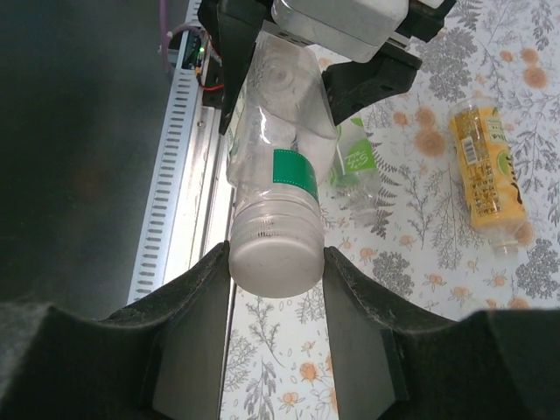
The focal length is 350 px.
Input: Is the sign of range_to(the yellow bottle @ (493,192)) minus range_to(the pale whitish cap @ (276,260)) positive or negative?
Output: positive
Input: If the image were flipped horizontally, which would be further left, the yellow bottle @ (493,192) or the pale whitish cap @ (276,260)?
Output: the yellow bottle
